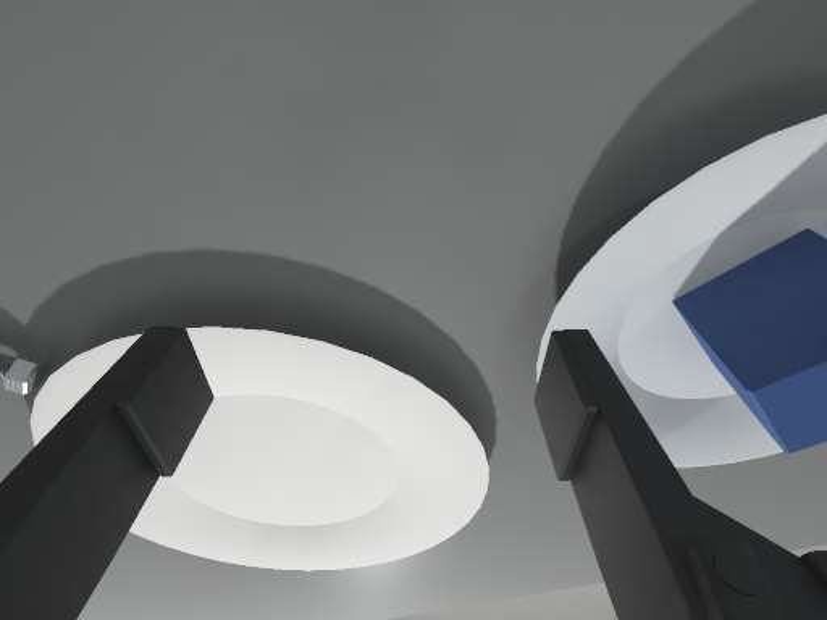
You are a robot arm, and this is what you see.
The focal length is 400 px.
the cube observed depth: 5 in
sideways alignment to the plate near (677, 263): 4 in to the right
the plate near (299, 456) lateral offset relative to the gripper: 2 in to the left
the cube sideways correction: 5 in to the right
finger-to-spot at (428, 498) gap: 7 in
